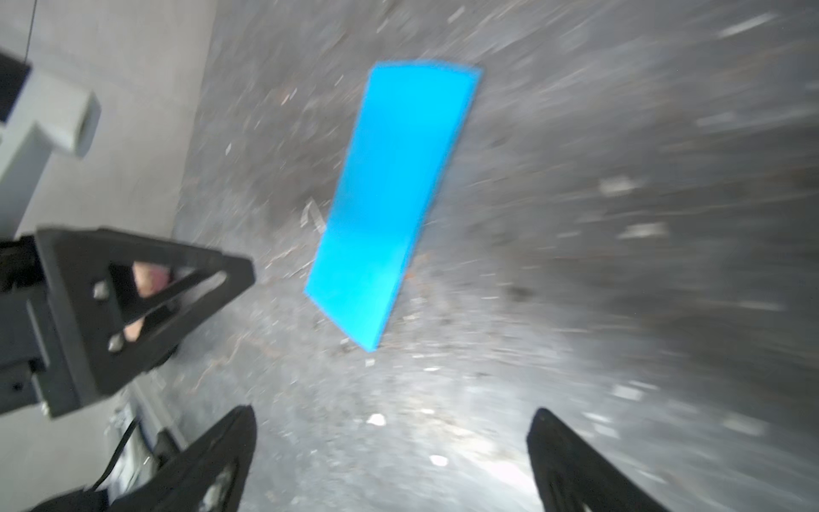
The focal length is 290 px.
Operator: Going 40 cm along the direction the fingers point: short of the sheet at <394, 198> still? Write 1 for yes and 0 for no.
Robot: 0
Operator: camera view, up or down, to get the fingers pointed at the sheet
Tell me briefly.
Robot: Direction: up.
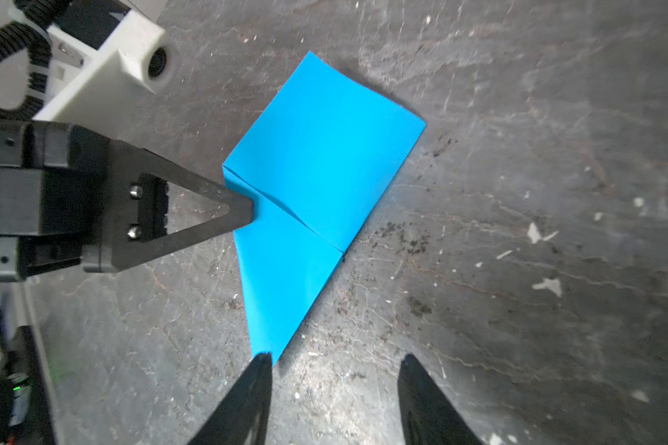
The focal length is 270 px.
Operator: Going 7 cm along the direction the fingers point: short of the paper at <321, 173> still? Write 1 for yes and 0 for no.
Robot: 1
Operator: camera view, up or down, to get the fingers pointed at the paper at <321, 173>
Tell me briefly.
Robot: Direction: up.
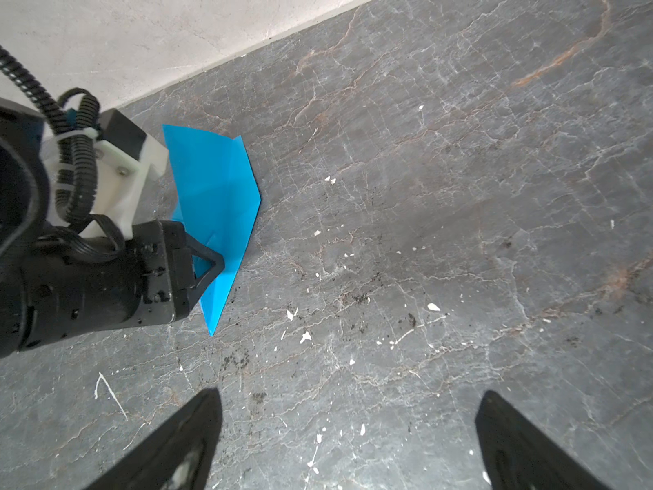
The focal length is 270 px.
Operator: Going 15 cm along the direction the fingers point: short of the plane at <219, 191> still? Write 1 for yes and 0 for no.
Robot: 1
